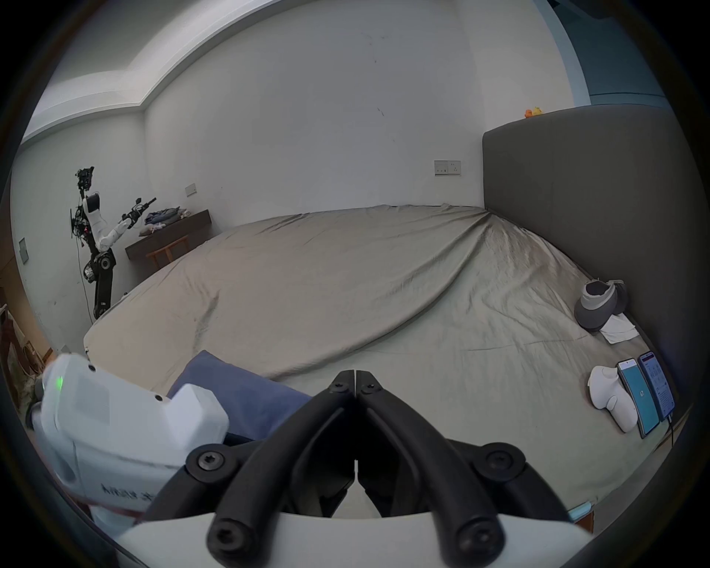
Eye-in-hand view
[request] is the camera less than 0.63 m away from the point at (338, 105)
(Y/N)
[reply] N
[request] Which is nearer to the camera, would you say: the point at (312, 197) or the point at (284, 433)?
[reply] The point at (284, 433)
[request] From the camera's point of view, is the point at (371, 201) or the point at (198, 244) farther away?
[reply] The point at (198, 244)
